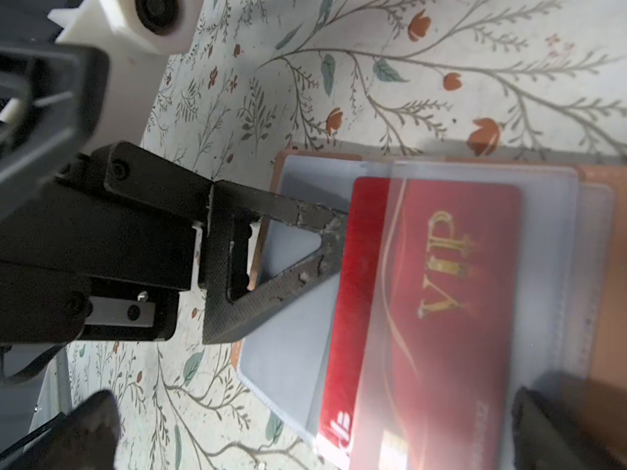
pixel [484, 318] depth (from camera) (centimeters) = 10.6
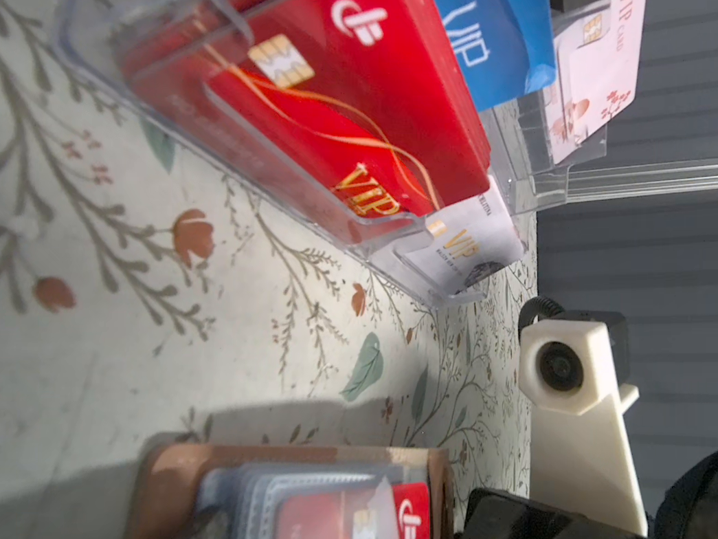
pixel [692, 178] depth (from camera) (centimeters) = 67.2
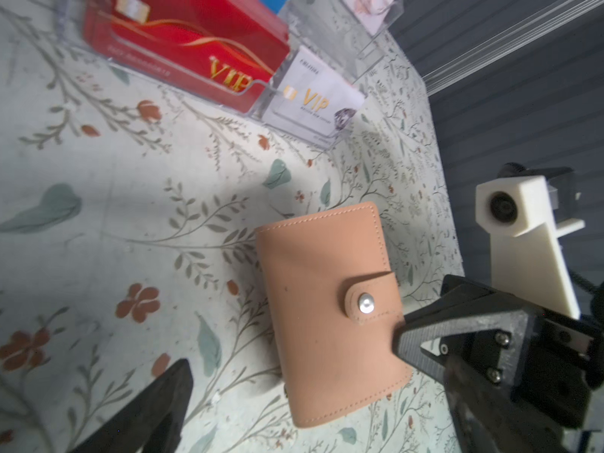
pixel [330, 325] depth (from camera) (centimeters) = 13.6
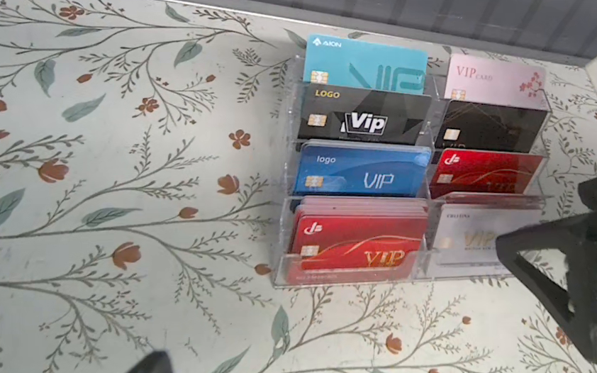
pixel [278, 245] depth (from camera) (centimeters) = 34.8
